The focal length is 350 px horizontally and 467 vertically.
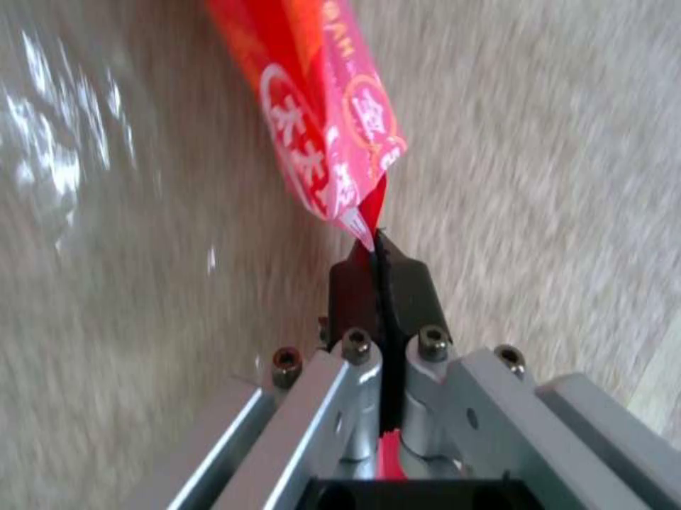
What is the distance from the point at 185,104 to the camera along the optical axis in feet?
0.377

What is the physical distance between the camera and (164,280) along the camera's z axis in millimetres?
120

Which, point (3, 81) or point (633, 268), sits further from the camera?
point (633, 268)

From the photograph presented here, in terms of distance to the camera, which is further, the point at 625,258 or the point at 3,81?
the point at 625,258

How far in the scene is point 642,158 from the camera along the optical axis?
23.1 centimetres

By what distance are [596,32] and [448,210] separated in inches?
5.63

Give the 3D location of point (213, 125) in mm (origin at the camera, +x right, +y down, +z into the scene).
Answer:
(-45, -34, 120)

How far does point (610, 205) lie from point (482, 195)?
0.109m

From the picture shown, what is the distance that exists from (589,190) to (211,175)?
0.212m

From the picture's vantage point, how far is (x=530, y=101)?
18.5cm

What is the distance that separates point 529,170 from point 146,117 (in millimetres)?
179

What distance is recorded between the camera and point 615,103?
0.716ft

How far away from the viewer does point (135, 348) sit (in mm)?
120

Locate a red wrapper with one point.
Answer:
(323, 105)

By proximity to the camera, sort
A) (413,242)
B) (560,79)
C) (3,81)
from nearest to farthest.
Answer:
(3,81) < (413,242) < (560,79)

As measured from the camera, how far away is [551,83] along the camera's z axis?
19.2 centimetres

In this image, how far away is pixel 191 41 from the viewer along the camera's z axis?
4.51 inches

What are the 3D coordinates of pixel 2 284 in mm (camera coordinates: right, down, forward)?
(-101, 7, 102)
